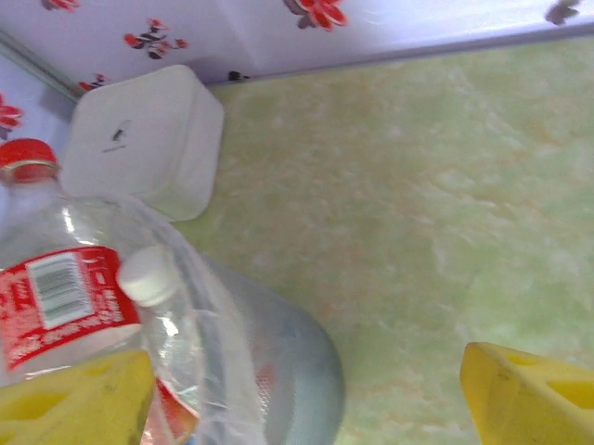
Prompt: Judge whether the spot at 406,271 lies more than 20 cm away from the camera.
Response: yes

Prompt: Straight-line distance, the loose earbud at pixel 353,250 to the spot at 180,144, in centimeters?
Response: not in this picture

Prompt: At what distance from the camera does the red-labelled bottle at pixel 65,278 appear, in centimeters?
Response: 17.3 cm

Prompt: How far does the camera sit from the spot at 73,23, in centimeters?
Response: 60.6 cm

